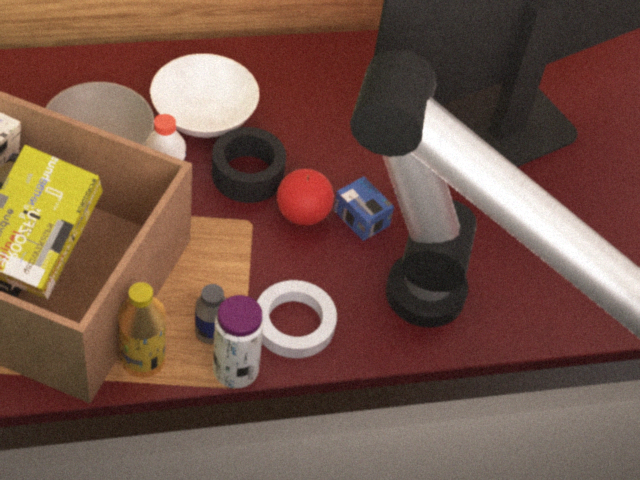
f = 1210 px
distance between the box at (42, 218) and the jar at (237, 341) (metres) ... 0.30
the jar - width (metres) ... 0.06
